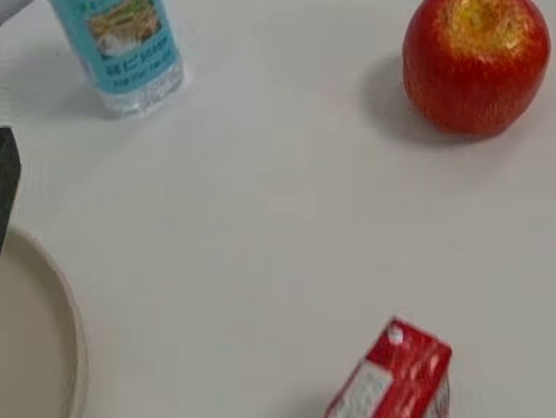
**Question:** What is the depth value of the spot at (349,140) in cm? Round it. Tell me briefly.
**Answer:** Close to 42 centimeters.

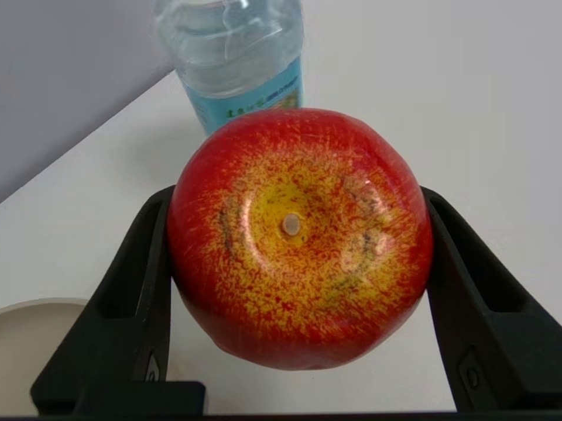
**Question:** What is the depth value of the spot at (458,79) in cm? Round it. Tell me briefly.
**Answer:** Close to 30 centimeters.

